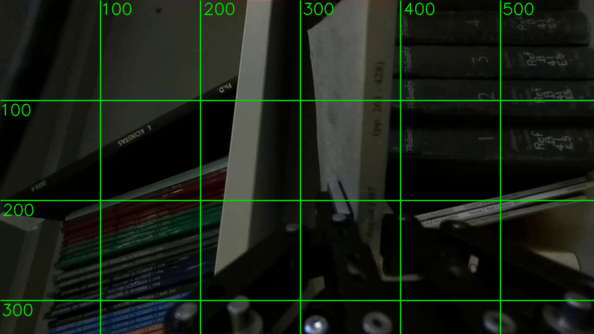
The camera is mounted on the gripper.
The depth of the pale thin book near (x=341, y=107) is 15 cm.
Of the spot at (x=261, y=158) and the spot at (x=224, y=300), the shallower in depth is the spot at (x=224, y=300).
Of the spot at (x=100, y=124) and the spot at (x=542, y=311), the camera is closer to the spot at (x=542, y=311).
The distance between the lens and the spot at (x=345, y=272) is 9 cm.
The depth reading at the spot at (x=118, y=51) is 69 cm.
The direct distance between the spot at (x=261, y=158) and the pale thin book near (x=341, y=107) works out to 15 cm.
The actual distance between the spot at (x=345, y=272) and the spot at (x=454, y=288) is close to 3 cm.
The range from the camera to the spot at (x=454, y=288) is 9 cm.
